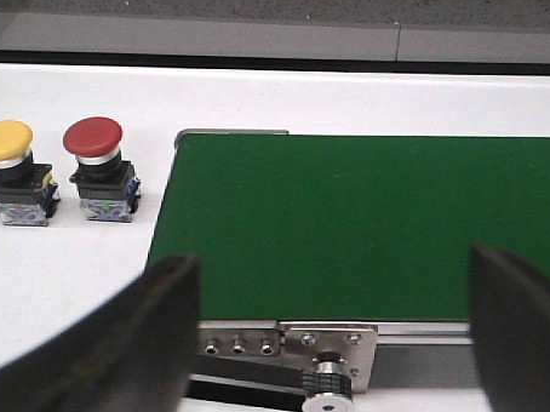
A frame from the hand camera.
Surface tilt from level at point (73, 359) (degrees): 33 degrees
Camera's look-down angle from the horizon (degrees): 47 degrees
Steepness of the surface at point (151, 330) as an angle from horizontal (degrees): 81 degrees
